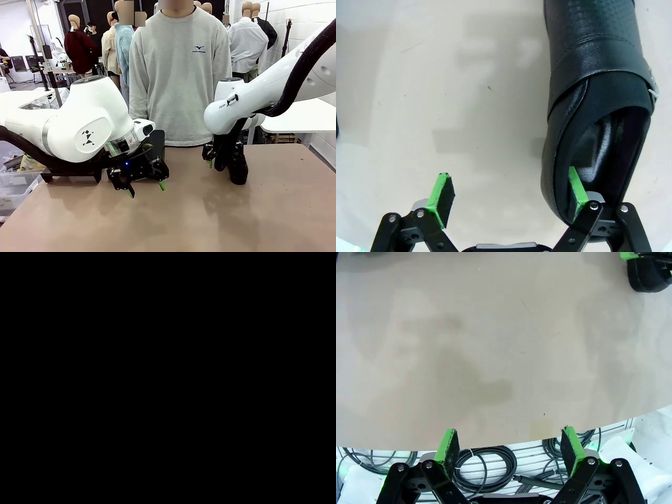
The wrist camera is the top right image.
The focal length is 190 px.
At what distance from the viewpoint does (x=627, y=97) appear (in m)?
0.079

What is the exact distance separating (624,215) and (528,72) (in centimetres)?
13.9

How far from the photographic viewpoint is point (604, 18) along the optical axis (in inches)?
3.67

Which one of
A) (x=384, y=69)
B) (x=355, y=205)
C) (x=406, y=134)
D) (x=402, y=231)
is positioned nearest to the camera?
(x=402, y=231)

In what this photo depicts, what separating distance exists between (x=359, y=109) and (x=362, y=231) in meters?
0.285

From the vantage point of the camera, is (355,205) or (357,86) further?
(355,205)

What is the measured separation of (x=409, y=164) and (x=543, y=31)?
0.205 m

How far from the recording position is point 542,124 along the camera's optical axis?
0.188 meters

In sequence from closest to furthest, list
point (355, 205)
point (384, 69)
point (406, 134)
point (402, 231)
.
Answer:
point (402, 231)
point (384, 69)
point (406, 134)
point (355, 205)

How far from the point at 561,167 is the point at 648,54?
0.575 ft

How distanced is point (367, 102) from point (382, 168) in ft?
0.293

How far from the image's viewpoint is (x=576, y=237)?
6.9cm

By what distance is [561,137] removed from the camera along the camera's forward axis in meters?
0.090

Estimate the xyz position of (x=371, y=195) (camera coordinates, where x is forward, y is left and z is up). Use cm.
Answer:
(23.4, 20.5, -10.7)

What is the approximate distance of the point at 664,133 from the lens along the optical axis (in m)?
0.189

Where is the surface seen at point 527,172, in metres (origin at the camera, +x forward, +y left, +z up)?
(0.209, -0.027, -0.052)

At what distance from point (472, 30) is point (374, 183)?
240mm

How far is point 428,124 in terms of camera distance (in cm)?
19.1

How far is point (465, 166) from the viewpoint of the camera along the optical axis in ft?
0.681

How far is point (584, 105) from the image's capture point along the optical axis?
0.283 feet

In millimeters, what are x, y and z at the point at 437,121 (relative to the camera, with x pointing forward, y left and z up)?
(189, 68, 5)

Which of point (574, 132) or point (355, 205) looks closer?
point (574, 132)

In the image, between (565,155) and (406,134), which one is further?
(406,134)
